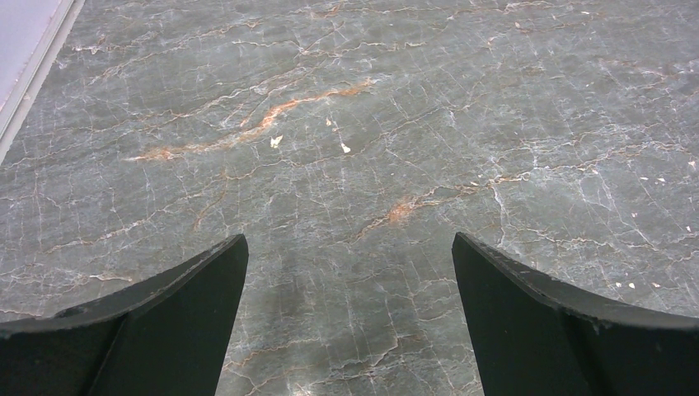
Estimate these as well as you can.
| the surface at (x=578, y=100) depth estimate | 9.9 in |
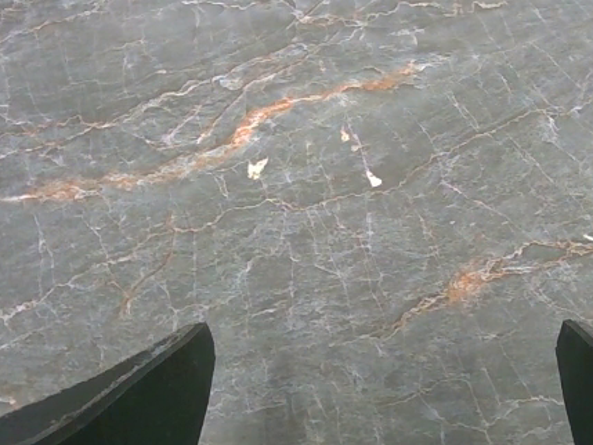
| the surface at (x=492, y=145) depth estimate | 9.3 in |
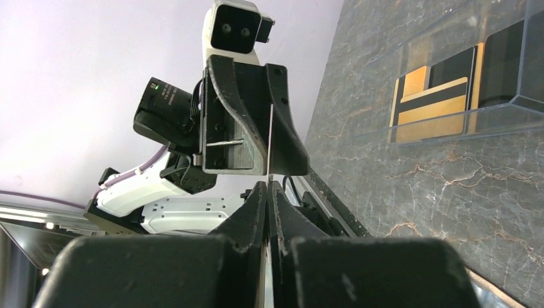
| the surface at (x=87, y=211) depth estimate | 18.0 in |
